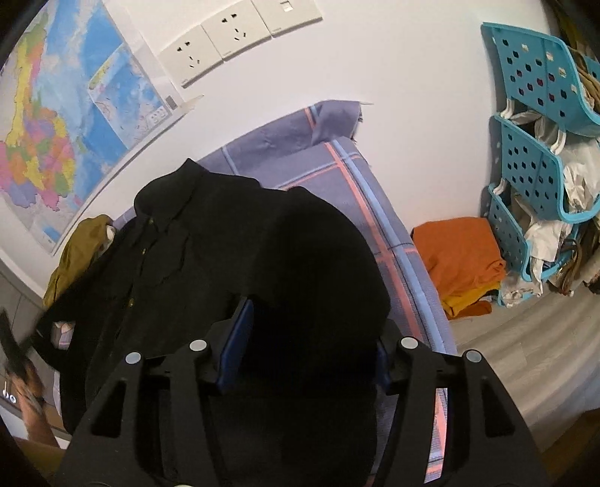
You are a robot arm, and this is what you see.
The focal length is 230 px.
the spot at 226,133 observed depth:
0.365 meters
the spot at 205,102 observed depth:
0.316 meters
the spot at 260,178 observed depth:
0.322 meters
